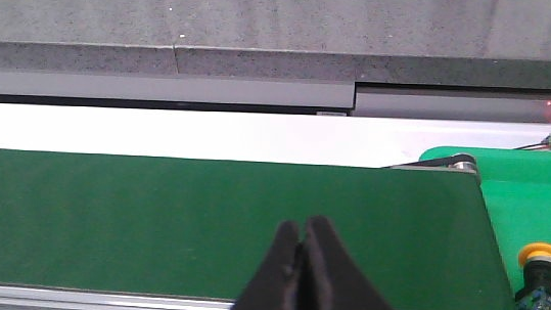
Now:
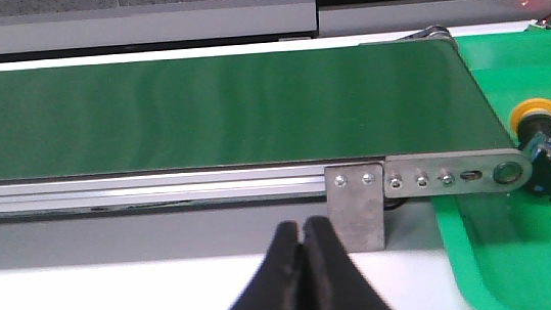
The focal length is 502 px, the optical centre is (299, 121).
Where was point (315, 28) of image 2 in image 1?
[351, 106]
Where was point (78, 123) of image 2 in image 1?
[147, 229]
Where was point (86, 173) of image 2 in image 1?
[156, 292]
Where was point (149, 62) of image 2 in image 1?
[207, 161]
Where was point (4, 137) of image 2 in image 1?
[86, 237]
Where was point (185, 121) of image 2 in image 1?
[238, 241]
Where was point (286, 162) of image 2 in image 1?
hidden
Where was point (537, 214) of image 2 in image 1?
out of view
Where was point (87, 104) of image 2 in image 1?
[154, 207]
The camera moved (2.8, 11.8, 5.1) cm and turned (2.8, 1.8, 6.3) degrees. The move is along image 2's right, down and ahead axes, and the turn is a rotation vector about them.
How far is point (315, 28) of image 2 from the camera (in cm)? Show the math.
Same point in image 1: (351, 106)
Lens distortion: small
Without the rotation = (351, 106) rotated by (-2.8, -1.8, -6.3) degrees = (335, 126)
Disparity in y = 126 - 28 = 98 px
Pixels from centre = 126 - 121 = 5 px
Depth = (focal length × move down - pixels from centre × move ahead) / disparity = (502 × 11.8 - 5 × 5.1) / 98 = (5923.6 - 25.5) / 98 = 5898.1 / 98 = 60.2 cm
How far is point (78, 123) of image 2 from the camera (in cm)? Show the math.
Same point in image 1: (147, 229)
Lens distortion: small
Without the rotation = (147, 229) rotated by (-2.8, -1.8, -6.3) degrees = (142, 273)
Disparity in y = 273 - 123 = 150 px
Pixels from centre = 273 - 121 = 152 px
Depth = (focal length × move down - pixels from centre × move ahead) / disparity = (502 × 11.8 - 152 × 5.1) / 150 = (5923.6 - 775.2) / 150 = 5148.4 / 150 = 34.3 cm
